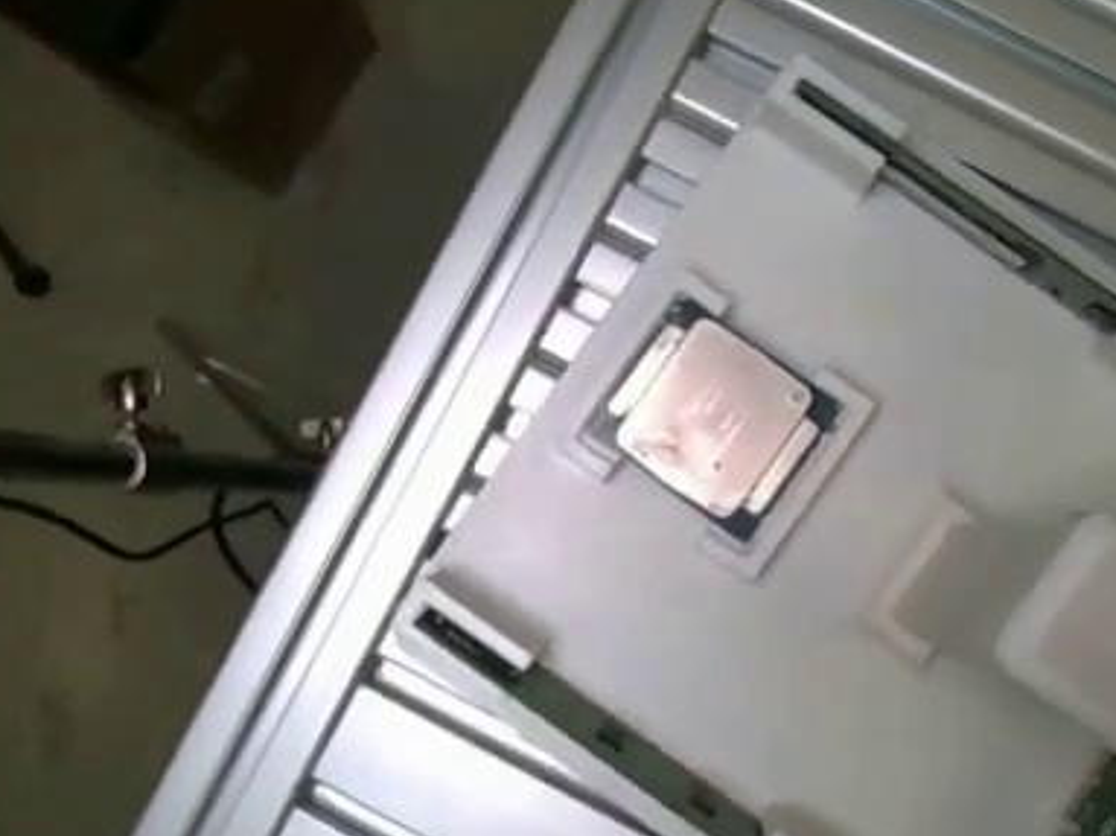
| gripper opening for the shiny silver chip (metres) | 0.047 |
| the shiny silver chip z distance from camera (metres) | 0.302 |
